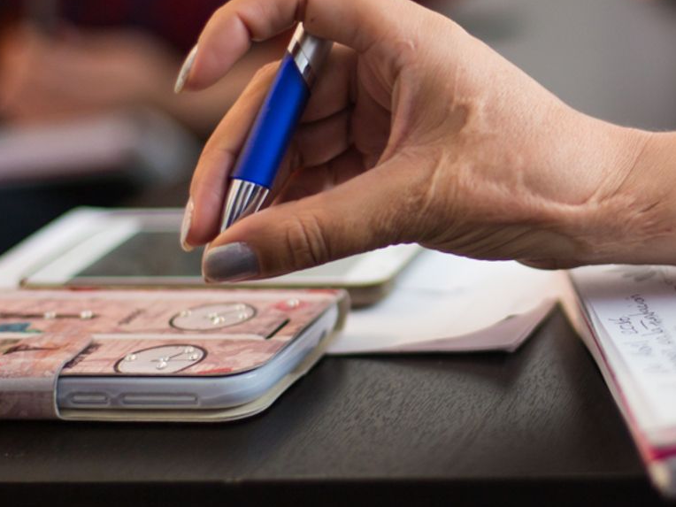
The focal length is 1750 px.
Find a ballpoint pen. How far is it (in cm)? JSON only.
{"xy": [313, 49], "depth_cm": 53.9}
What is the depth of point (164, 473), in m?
0.49
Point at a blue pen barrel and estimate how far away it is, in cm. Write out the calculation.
Position in the image: (273, 126)
Edges: (251, 182), (296, 65)
Span in pixels = sqrt((296 - 251)^2 + (182 - 65)^2) = 125 px
Actual span ≈ 3.8 cm
Distance = focal length * actual span / span in pixels = 1750 * 3.8 / 125 = 53.2 cm
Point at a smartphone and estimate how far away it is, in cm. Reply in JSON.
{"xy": [96, 338], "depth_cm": 54.2}
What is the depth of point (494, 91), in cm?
53.8
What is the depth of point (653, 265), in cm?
56.8
